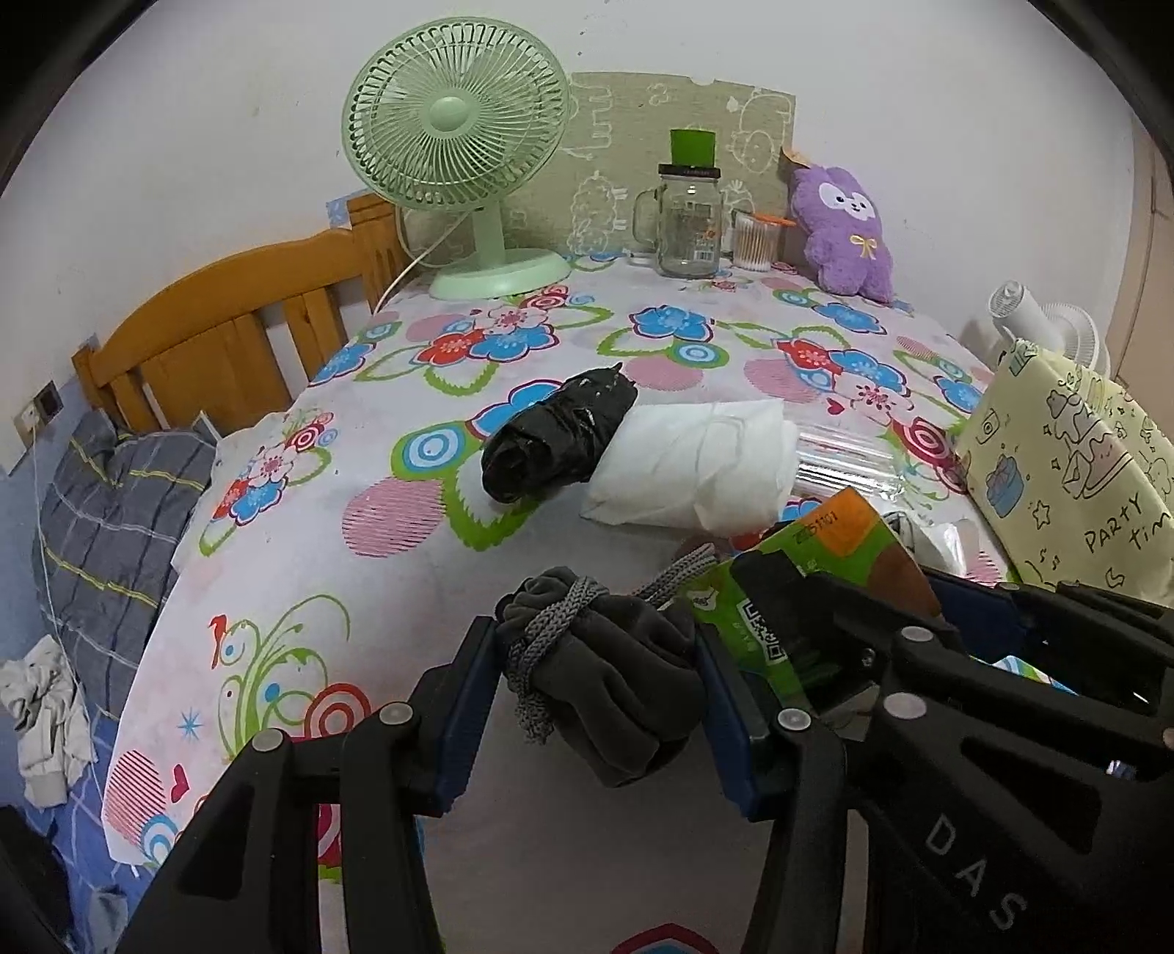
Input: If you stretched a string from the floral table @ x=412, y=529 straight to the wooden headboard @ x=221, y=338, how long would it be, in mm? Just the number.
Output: 729
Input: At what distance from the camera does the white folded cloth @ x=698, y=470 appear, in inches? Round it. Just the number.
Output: 7
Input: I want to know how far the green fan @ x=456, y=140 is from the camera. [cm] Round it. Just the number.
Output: 28
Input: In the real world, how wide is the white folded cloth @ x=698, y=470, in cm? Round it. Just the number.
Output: 9
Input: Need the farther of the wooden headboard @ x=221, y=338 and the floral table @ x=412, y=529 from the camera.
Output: wooden headboard
